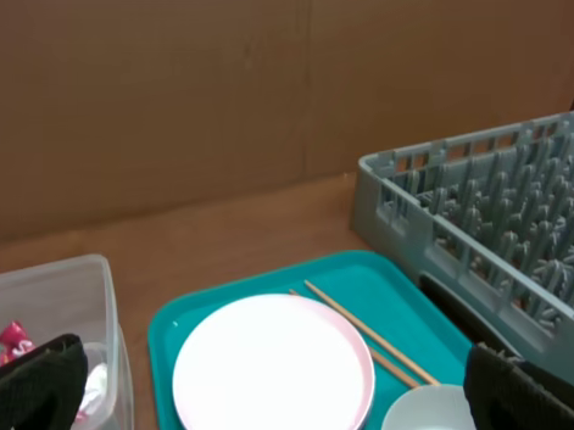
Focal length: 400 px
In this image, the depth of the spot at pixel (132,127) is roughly 56 cm.
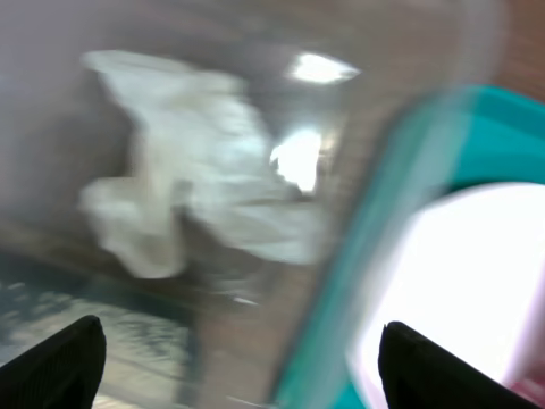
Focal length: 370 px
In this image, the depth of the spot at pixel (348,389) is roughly 26 cm.
